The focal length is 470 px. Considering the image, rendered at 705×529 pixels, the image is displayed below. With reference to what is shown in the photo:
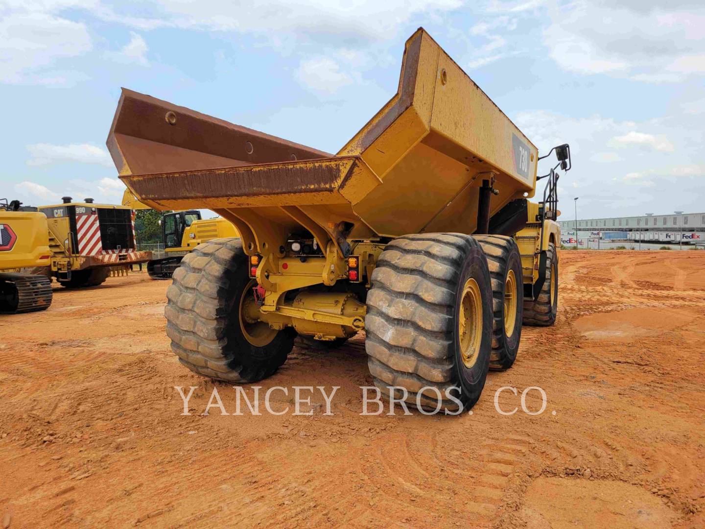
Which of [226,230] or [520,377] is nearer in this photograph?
[520,377]

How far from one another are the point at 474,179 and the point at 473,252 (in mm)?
1289

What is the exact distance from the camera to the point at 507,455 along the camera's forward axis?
2.77 m

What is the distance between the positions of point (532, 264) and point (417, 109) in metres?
4.18

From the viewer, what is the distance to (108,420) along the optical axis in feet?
11.3

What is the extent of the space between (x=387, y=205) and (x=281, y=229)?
0.90 metres

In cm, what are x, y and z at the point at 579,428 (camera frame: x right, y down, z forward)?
(150, 108, 313)

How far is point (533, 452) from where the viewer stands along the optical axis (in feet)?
9.15

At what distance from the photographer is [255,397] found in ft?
12.6

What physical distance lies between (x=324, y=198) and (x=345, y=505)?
162 cm

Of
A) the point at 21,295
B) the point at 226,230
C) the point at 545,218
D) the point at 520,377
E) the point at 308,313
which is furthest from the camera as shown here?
the point at 226,230

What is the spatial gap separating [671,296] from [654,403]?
26.1ft

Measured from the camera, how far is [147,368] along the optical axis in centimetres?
481

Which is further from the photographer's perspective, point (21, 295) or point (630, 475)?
point (21, 295)

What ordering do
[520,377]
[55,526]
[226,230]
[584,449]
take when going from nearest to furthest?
[55,526], [584,449], [520,377], [226,230]

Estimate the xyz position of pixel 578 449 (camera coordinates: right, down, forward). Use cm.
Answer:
(135, 110, 282)

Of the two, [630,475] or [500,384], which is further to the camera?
[500,384]

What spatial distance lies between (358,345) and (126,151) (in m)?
3.32

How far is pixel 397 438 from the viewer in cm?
302

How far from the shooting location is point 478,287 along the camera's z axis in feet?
11.7

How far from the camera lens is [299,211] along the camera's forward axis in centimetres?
325

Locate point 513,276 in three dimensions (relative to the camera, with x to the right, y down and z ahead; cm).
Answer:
(165, 12, 486)

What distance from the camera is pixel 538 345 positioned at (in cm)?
568
